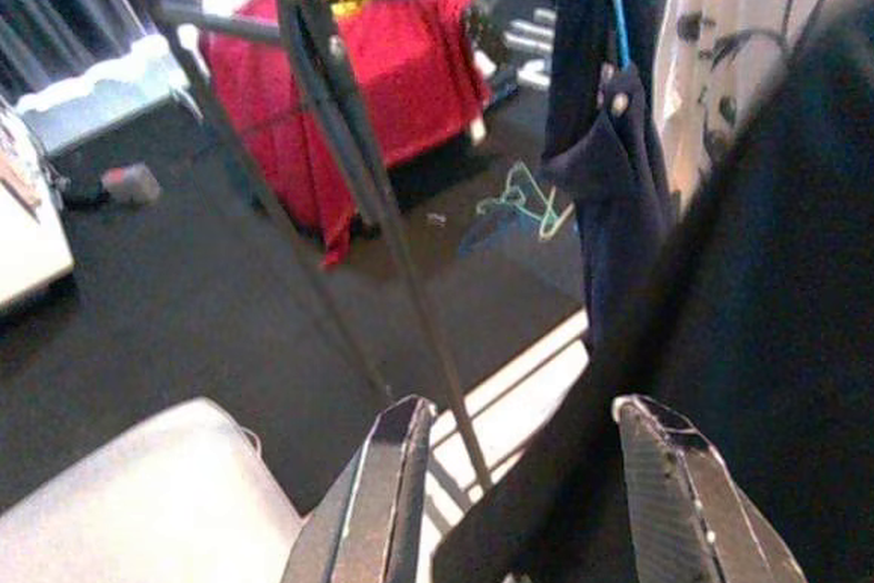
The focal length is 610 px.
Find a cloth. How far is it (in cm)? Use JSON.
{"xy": [601, 151], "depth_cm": 49.7}
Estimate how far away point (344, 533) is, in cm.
7.5
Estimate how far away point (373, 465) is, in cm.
8.6
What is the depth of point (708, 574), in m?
0.072
